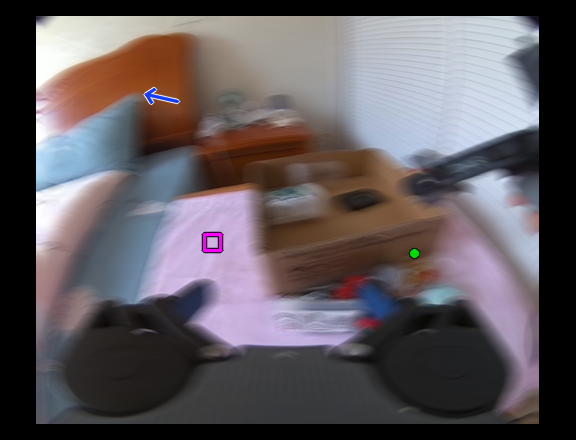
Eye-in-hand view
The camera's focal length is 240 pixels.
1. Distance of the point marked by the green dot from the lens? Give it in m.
Roughly 0.276 m from the viewpoint.
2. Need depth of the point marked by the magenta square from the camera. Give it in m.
The depth is 0.367 m.
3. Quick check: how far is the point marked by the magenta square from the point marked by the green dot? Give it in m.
About 0.303 m apart.
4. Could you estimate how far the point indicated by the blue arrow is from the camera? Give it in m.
Somewhere near 0.831 m.
